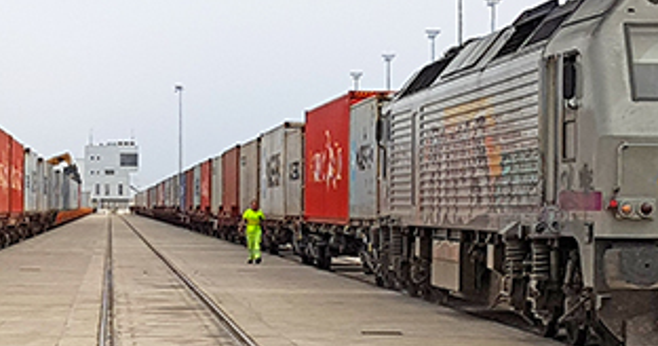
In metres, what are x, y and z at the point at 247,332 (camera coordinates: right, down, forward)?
(-0.93, 1.83, 17.08)

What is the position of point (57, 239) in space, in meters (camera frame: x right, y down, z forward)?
(-10.52, 2.58, 57.38)

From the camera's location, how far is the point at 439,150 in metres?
20.4

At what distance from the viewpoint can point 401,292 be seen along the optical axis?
2516 cm

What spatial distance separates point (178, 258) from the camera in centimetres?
3887

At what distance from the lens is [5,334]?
1667cm

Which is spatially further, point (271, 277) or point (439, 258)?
point (271, 277)

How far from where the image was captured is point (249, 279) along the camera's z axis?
28.7 metres

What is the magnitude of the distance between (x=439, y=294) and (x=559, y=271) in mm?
7084

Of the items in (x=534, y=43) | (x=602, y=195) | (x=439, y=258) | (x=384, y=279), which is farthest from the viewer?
(x=384, y=279)

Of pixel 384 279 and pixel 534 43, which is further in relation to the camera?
pixel 384 279

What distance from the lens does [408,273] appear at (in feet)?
77.7

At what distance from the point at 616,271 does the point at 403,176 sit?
984 centimetres

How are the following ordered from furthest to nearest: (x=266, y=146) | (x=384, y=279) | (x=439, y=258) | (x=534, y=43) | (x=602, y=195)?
(x=266, y=146)
(x=384, y=279)
(x=439, y=258)
(x=534, y=43)
(x=602, y=195)

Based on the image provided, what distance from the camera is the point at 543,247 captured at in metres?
15.6

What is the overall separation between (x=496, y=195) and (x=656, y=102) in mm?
3688

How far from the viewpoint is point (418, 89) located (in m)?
23.0

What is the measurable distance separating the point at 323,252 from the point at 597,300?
68.1 feet

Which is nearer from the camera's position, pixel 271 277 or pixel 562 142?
pixel 562 142

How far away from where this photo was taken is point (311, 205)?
1364 inches

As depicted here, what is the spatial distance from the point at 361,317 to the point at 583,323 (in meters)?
4.96

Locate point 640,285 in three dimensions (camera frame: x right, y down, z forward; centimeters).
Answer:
(275, 100, 1333)

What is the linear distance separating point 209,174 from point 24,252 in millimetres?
20422
